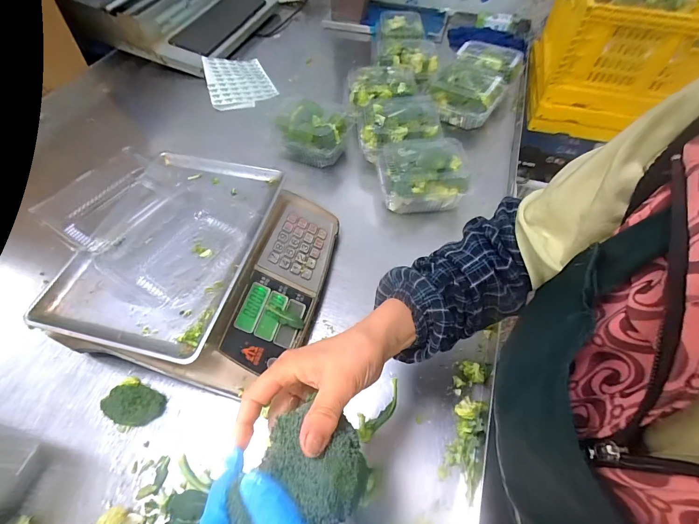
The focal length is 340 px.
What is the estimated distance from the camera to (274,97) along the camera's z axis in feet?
2.888

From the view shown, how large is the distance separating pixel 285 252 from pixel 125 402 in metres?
0.301

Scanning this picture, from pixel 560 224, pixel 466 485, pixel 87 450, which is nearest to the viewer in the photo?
pixel 560 224

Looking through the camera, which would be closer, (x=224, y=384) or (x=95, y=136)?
(x=224, y=384)

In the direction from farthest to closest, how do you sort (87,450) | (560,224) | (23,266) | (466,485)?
1. (23,266)
2. (87,450)
3. (466,485)
4. (560,224)

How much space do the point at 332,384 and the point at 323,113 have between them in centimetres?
64.2

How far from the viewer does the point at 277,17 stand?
1.176m

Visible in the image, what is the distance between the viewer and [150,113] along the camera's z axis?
1038 mm

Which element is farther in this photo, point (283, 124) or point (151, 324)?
point (283, 124)

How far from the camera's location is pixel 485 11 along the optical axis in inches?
41.71

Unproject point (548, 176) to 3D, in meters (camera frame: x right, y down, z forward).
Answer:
(0.610, -0.262, 1.031)

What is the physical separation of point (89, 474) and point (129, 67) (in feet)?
3.719

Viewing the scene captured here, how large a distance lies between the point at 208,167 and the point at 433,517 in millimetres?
618

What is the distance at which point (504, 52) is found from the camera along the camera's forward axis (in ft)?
2.813

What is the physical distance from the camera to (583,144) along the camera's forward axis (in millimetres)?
979

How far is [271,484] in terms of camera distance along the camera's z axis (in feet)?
0.665

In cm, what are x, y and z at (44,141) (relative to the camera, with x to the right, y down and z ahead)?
(-69.3, -27.4, 76.5)

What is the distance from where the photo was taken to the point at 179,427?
0.465m

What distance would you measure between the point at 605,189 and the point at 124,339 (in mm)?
506

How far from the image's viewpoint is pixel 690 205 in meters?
0.157

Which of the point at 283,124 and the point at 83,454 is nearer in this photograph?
the point at 83,454

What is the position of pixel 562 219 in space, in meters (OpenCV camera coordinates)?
(0.174, -0.035, 0.275)

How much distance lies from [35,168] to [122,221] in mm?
436
